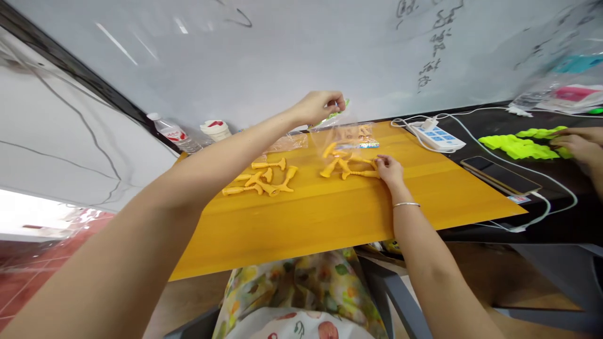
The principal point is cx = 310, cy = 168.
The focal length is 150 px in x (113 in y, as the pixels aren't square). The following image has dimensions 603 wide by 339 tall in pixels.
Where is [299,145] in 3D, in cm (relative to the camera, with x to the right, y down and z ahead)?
(-4.5, -11.9, 58.3)

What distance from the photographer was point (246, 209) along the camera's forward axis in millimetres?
384

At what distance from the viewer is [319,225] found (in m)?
0.352

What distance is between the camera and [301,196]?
41.9cm

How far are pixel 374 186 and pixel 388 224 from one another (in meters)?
0.134

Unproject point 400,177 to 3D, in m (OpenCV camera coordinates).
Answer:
(0.236, 0.032, 0.389)

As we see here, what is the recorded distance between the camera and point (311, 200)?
1.331ft

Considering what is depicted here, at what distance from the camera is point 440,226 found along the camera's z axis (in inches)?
15.75

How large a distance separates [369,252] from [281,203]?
0.671 meters

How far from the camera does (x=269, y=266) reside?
477mm

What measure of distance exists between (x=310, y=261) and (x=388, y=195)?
367 mm

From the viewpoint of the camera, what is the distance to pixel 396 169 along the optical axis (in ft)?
1.319

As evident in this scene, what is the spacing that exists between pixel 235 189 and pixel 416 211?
0.485 metres

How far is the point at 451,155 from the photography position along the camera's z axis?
1.726 feet

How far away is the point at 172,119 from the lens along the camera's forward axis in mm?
548

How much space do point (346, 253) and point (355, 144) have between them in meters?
0.539

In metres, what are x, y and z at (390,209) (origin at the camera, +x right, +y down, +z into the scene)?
(0.210, 0.142, 0.390)

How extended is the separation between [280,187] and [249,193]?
0.095 metres
